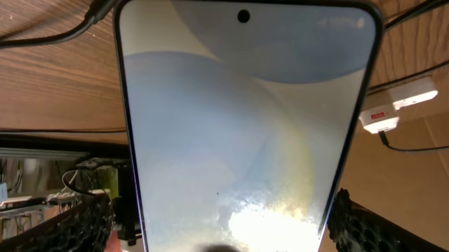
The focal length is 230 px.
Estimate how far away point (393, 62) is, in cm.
27.2
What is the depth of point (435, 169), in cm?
60.7
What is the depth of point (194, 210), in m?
0.097
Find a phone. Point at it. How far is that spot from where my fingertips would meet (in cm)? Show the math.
Where the fingertips would meet: at (222, 206), depth ≈ 9.5 cm
Phone: at (245, 71), depth ≈ 7.2 cm
Ahead = object depth - fingertip depth = 7.2 - 9.5 = -2.3 cm
Right of the fingertips ≈ 0.7 cm
Down from the fingertips ≈ -5.1 cm
Straight-line distance = sqrt(ahead^2 + right^2 + down^2) = sqrt((-2.3)^2 + 0.7^2 + (-5.1)^2) = 5.6 cm
